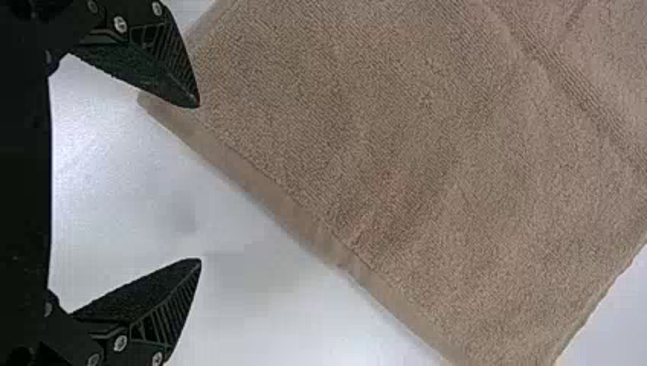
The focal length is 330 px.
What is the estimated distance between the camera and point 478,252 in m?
0.227

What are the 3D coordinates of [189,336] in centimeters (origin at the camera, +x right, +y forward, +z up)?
(-8.3, 19.7, -9.3)

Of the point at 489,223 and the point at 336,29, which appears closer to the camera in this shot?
the point at 336,29

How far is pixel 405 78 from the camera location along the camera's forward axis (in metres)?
0.211

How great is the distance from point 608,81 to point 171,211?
31.1 cm

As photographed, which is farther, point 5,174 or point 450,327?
point 450,327

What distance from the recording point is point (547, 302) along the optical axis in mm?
239

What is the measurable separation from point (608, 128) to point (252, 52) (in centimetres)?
25.6

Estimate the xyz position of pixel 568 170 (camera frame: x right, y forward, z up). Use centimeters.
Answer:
(17.2, 23.6, 0.8)

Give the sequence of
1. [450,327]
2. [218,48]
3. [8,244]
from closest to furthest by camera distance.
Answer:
1. [8,244]
2. [218,48]
3. [450,327]

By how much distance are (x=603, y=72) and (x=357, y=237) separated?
0.703 feet

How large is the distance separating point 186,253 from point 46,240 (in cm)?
11.1

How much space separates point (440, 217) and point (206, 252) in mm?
150

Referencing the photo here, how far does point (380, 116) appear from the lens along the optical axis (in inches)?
8.27

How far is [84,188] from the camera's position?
7.21 inches

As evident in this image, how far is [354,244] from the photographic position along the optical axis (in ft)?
0.694

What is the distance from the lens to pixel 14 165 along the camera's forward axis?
8.5cm

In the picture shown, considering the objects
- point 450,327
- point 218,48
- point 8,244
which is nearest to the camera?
point 8,244

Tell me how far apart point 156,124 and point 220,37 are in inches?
2.45

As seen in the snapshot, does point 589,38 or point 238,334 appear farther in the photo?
point 589,38

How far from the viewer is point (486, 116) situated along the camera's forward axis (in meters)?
0.223

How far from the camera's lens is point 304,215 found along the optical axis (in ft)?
0.673

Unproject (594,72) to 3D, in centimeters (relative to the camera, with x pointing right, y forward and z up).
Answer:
(19.1, 23.5, 7.8)
